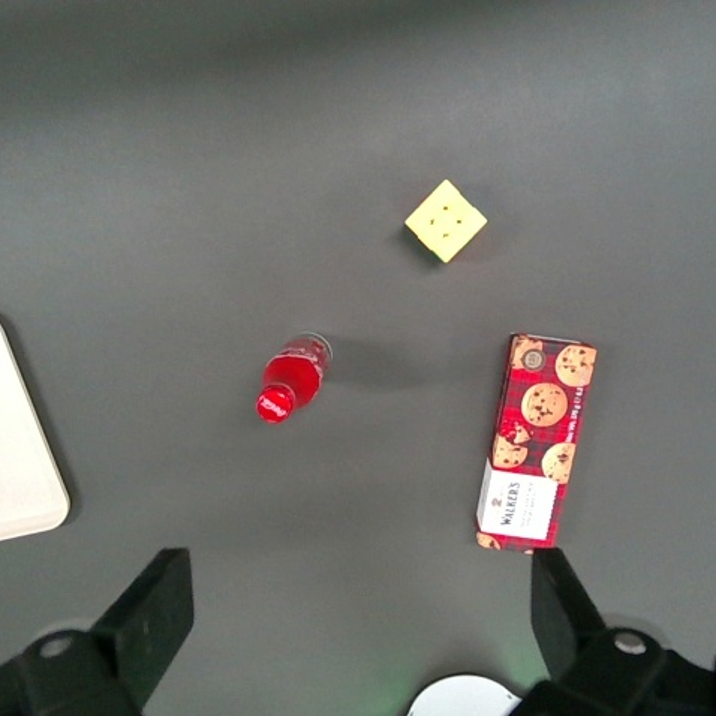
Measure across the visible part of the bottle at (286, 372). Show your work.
Real size ≈ 5.2 cm
Edges: (272, 358), (312, 398)
Size in the image = √((312 - 272)² + (398 - 358)²) = 57 px
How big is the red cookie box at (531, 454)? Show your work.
Real size ≈ 23.6 cm
Edges: (513, 548), (554, 339)
Size in the image = √((554 - 513)² + (548 - 339)²) = 213 px
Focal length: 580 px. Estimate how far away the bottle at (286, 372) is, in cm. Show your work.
Distance from the camera = focal length × real size / size in the image = 580 × 5.2 / 57 = 52.9 cm
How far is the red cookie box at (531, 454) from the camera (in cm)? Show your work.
Distance from the camera = focal length × real size / size in the image = 580 × 23.6 / 213 = 64.3 cm
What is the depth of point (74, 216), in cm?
60.1
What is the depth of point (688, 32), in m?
0.558
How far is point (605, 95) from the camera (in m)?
0.571
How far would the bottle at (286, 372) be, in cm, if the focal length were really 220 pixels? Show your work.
Distance from the camera = focal length × real size / size in the image = 220 × 5.2 / 57 = 20.1 cm
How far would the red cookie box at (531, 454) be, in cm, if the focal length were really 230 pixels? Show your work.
Distance from the camera = focal length × real size / size in the image = 230 × 23.6 / 213 = 25.5 cm
